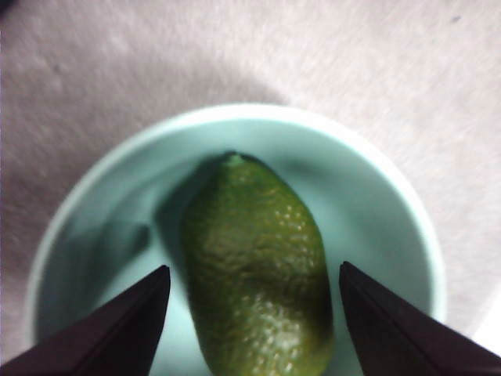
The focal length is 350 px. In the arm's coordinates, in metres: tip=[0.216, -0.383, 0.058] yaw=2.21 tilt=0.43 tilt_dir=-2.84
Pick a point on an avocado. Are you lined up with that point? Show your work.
Avocado: pixel (259, 265)
Where the gripper would land: (259, 273)
Gap right in the picture ≈ -0.003 m
Gap up in the picture ≈ 0.006 m
Picture right, in the arm's axes = (cos(yaw), sin(yaw)) = (cos(2.21), sin(2.21)) = (-0.597, 0.803)
Picture up, in the arm's axes = (-sin(yaw), cos(yaw)) = (-0.803, -0.597)
Move = gap right × picture right + gap up × picture up = -0.003 × (-0.597, 0.803) + 0.006 × (-0.803, -0.597) = (-0.003, -0.006) m
New position = tip + move = (0.216, -0.383) + (-0.003, -0.006) = (0.213, -0.389) m
Distance to move = √((-0.003)² + (-0.006)²) = 0.007 m
Lined up (within 0.02 m)? 0.007 < 0.02, so yes
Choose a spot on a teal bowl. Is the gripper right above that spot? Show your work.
Teal bowl: pixel (95, 177)
Where the gripper would land: (259, 273)
Gap right in the picture ≈ -0.049 m
Gap up in the picture ≈ 0.031 m
Picture right, in the arm's axes = (cos(yaw), sin(yaw)) = (cos(2.21), sin(2.21)) = (-0.597, 0.803)
Picture up, in the arm's axes = (-sin(yaw), cos(yaw)) = (-0.803, -0.597)
Move = gap right × picture right + gap up × picture up = -0.049 × (-0.597, 0.803) + 0.031 × (-0.803, -0.597) = (0.004, -0.058) m
New position = tip + move = (0.216, -0.383) + (0.004, -0.058) = (0.220, -0.441) m
Distance to move = √(0.004² + (-0.058)²) = 0.058 m
Lined up (within 0.02 m)? 0.058 ≥ 0.02, so no
